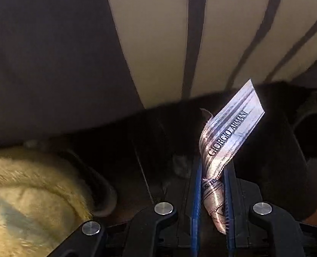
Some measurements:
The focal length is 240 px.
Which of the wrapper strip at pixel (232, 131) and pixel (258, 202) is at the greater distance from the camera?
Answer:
wrapper strip at pixel (232, 131)
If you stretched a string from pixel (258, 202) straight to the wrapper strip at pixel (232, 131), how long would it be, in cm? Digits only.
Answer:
4.4
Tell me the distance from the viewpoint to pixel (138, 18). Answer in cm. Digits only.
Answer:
11.3
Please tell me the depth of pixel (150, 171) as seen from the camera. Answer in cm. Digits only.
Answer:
44.5
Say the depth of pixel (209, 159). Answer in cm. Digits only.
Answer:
10.2
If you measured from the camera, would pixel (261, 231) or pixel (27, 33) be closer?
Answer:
pixel (261, 231)
